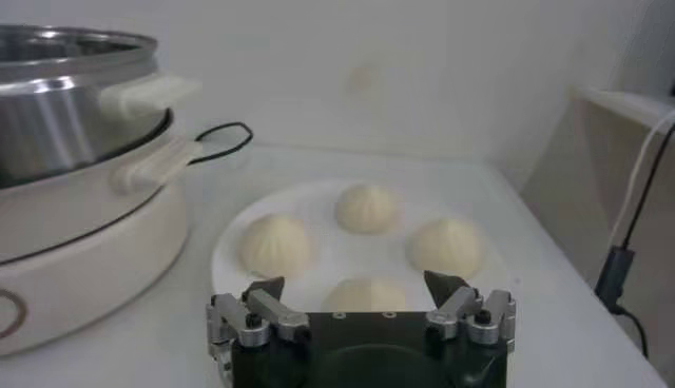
- lens-to-spot at pixel (426, 156) distance: 67.8 centimeters
- the spot at pixel (378, 23) camera range: 57.2 centimeters
- nearest to cam (the spot at pixel (587, 236)|the spot at pixel (88, 367)): The spot at pixel (88, 367)
